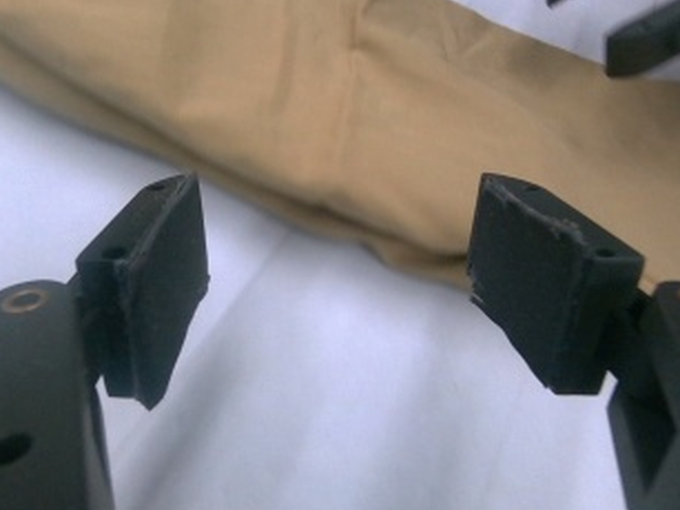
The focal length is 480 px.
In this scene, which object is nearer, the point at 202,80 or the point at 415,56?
the point at 202,80

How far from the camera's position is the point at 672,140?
23.3 centimetres

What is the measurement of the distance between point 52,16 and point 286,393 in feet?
0.487

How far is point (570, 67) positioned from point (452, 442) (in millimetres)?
190

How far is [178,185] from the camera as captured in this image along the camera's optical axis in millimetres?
99

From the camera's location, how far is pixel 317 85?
0.619 feet

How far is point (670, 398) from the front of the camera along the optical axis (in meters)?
0.066

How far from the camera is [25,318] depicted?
0.067 metres

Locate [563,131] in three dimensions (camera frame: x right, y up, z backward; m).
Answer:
(0.099, 0.055, -0.221)

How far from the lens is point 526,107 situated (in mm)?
220

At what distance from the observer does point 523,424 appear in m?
0.157

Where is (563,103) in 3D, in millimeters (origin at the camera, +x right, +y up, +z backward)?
(103, 71, -231)

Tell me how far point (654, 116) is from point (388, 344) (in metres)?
0.181

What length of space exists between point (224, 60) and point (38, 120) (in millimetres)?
69

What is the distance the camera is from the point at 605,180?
214 mm

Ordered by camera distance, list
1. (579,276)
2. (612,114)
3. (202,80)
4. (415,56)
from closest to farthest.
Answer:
(579,276)
(202,80)
(415,56)
(612,114)

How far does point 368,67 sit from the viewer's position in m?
0.203

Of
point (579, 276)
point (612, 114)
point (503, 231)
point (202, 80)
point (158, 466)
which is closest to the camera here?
point (579, 276)

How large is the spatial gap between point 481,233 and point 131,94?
0.121m

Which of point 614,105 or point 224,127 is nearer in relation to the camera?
point 224,127

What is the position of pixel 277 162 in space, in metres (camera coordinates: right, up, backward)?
(-0.021, 0.031, -0.160)

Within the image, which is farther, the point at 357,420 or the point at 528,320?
the point at 357,420

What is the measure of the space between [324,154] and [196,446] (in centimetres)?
10.3
